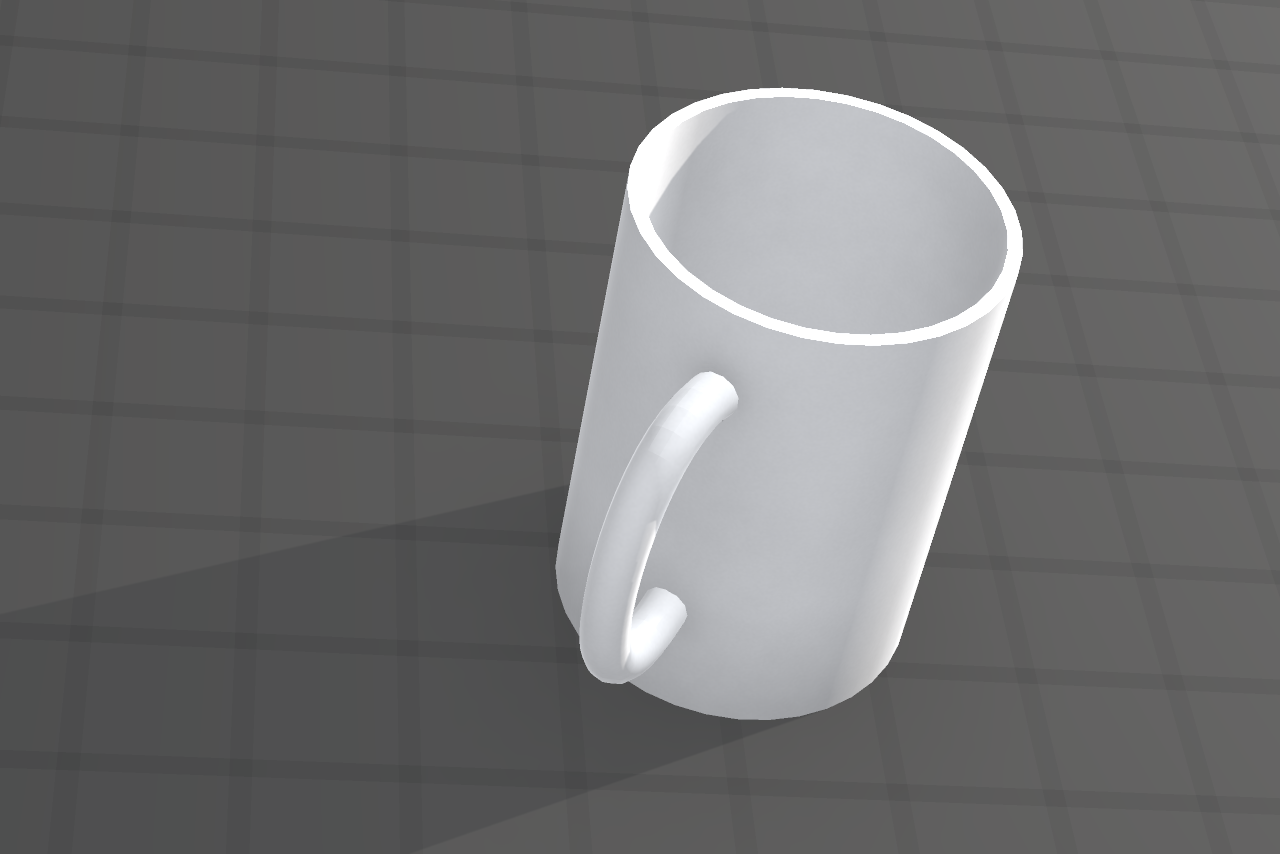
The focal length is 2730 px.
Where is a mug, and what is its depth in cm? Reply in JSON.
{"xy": [777, 403], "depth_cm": 51.3}
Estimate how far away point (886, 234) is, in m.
0.572
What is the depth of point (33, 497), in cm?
58.9
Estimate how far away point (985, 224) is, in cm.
54.6
